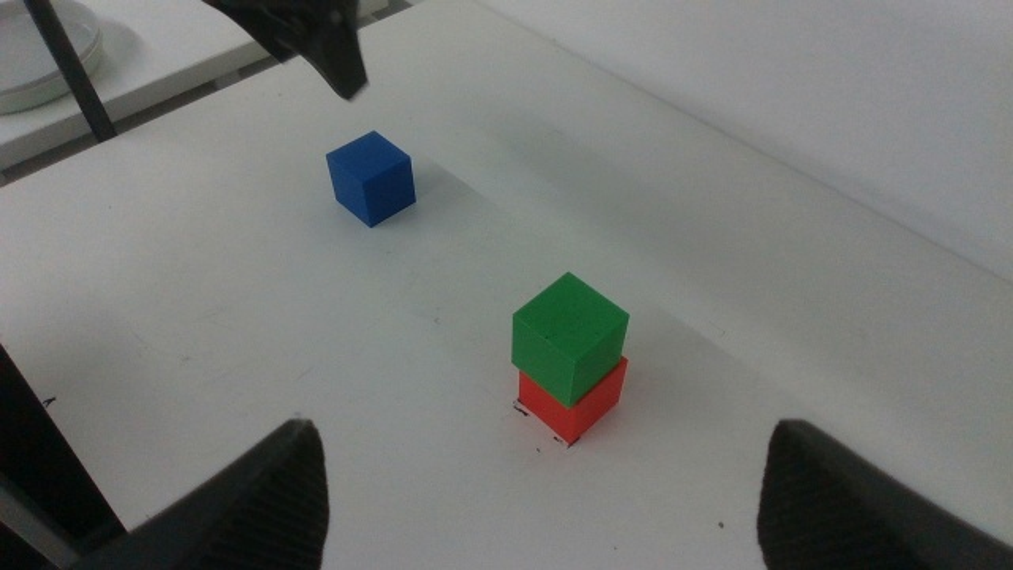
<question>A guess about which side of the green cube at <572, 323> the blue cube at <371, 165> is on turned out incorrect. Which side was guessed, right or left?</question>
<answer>Right.</answer>
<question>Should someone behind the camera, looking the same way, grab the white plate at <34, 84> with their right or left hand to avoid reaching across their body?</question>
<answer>Left.</answer>
